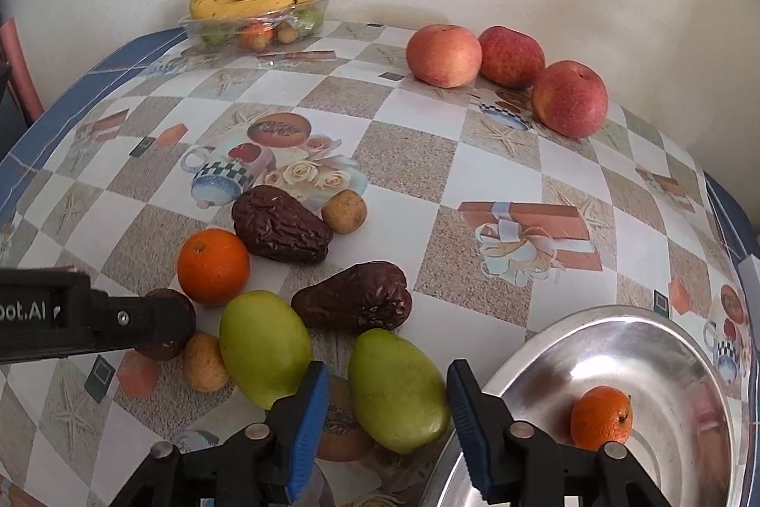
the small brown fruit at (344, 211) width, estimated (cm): 2
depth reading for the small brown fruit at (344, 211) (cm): 17
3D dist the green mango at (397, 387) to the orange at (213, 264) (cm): 10
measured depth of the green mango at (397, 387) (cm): 11
